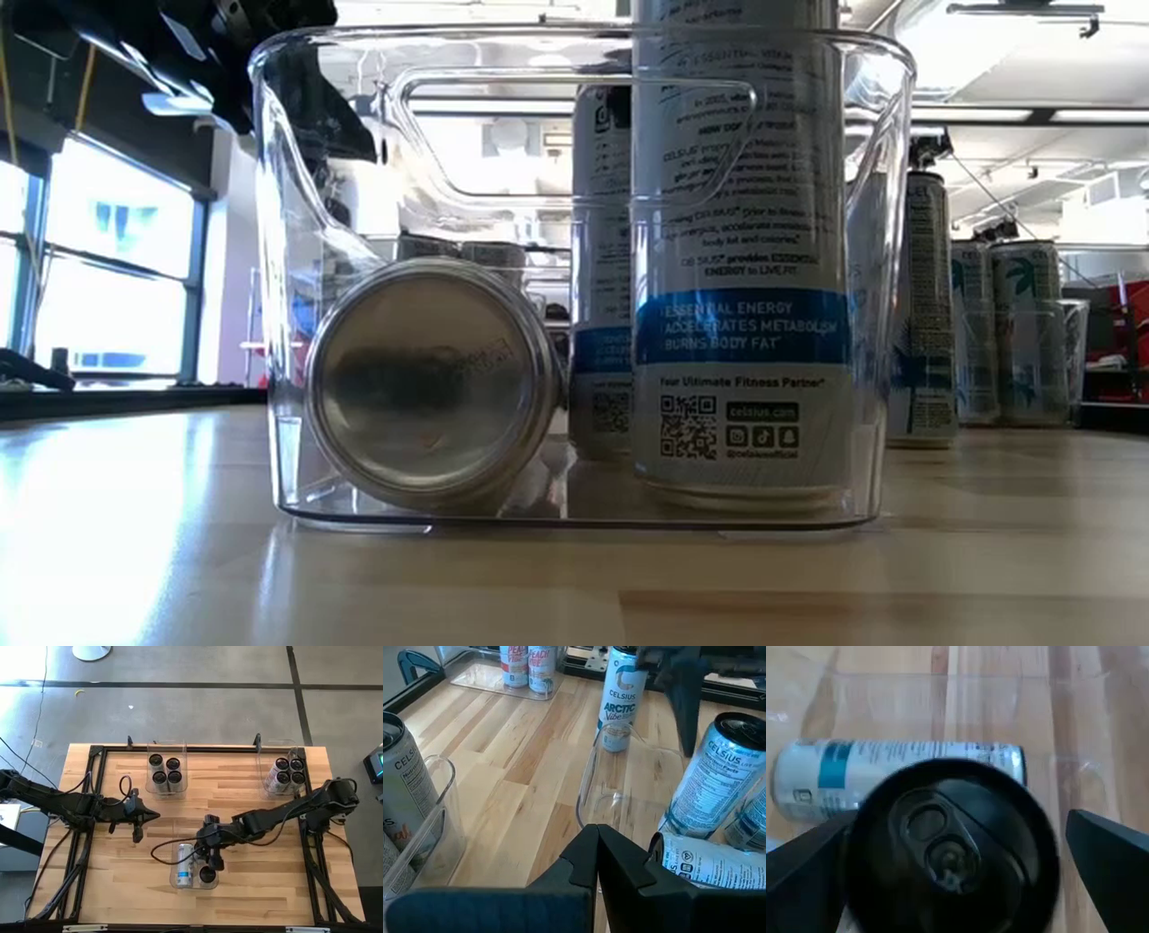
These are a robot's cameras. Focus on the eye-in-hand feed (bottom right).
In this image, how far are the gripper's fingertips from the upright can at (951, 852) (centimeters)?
2.9 centimeters

